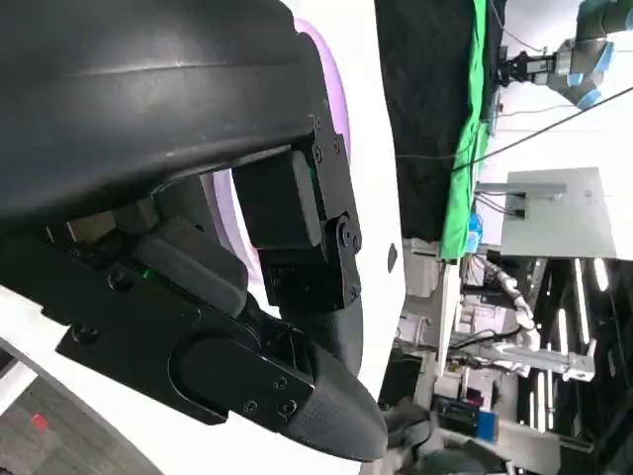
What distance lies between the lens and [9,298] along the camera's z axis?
0.161 meters

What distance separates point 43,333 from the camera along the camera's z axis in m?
0.169

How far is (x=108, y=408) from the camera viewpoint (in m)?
0.195
